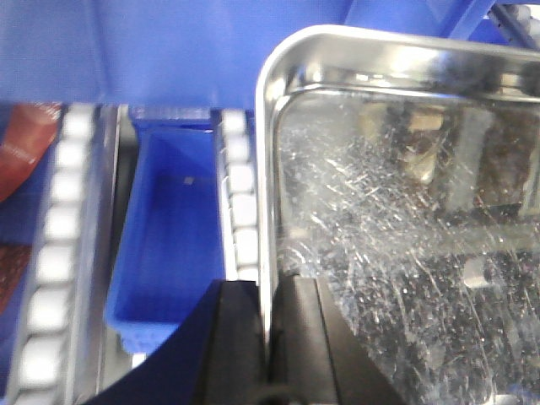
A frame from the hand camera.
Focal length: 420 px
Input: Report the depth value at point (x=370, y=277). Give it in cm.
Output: I'd estimate 16 cm.
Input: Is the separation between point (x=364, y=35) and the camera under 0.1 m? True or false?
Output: false
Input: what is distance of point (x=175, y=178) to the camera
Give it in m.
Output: Around 0.98 m.
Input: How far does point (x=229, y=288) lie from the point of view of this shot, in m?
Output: About 0.11 m from the camera.
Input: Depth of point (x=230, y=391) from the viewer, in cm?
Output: Its depth is about 7 cm.
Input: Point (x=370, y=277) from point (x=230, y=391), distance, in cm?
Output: 10 cm or so.
